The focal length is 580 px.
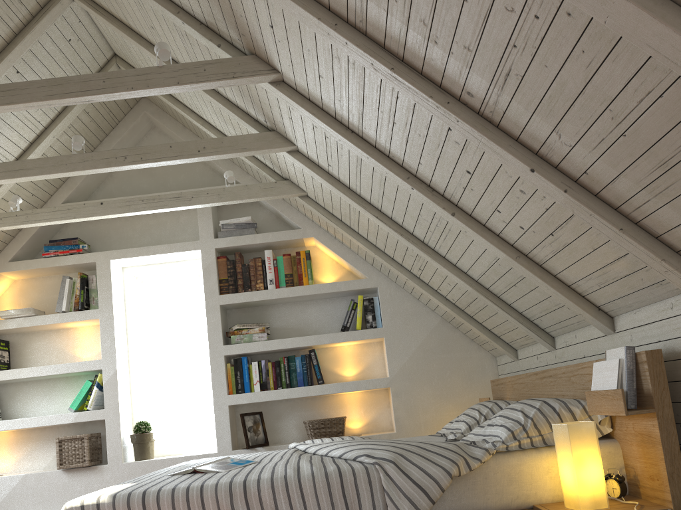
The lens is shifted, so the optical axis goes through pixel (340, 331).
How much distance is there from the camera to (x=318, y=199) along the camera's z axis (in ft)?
10.8

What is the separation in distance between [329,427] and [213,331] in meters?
0.97

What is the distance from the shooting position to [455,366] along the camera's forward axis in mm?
3722

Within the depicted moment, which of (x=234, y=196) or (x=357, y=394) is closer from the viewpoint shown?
(x=234, y=196)

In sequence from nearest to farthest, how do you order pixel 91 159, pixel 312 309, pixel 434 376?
pixel 91 159 → pixel 434 376 → pixel 312 309

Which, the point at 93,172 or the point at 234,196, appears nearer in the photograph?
the point at 93,172

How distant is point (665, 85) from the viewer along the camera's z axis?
1.06 meters

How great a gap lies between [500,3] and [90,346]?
357 cm

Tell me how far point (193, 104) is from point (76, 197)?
1238mm

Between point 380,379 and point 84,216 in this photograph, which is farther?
point 380,379

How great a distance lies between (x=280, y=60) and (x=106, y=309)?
2.34m

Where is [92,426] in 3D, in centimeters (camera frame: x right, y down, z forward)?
(-166, 64, 392)

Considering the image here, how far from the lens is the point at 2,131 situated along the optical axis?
10.6ft

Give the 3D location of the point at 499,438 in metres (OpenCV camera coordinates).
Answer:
(0.57, 0.39, 2.10)

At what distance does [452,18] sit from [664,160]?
54 centimetres

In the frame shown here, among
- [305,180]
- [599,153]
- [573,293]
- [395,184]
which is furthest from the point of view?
[305,180]

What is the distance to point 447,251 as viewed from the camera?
8.55 feet

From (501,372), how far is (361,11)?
2.58m

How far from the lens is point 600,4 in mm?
953

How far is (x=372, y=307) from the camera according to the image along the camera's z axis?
381 cm

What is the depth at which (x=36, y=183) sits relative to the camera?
3718 millimetres

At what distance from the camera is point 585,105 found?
1237 millimetres

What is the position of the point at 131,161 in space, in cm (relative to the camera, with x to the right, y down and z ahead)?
(-98, -80, 275)
